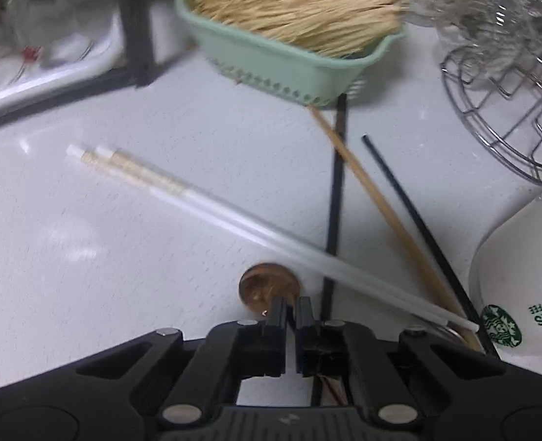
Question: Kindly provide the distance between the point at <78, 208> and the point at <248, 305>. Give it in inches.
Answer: 4.5 in

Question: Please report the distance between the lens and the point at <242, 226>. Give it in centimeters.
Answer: 20.2 cm

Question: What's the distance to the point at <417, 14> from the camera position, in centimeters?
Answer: 30.8 cm

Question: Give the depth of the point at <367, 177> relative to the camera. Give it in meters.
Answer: 0.219 m

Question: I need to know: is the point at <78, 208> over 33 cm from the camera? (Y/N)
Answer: N

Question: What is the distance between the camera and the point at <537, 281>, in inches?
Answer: 5.4 in

